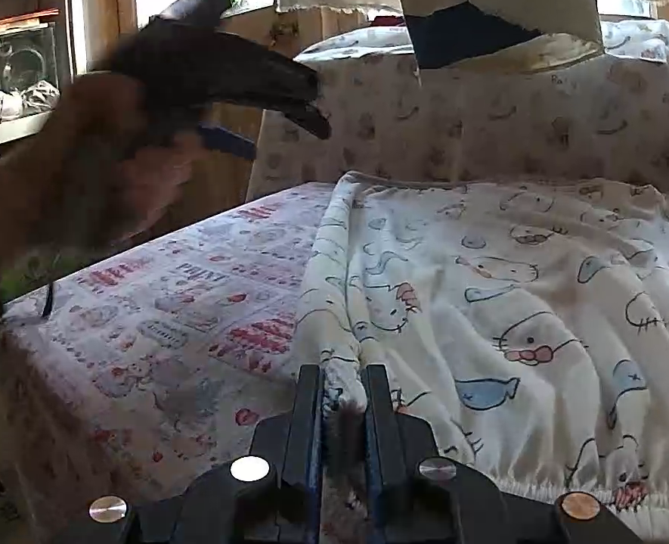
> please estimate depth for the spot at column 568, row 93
43.1 cm
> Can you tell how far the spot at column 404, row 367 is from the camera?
17.9 cm
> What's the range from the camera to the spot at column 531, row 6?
35.1 cm
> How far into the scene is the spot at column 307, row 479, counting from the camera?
7.8 cm
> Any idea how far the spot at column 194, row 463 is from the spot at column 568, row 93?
48.7 cm
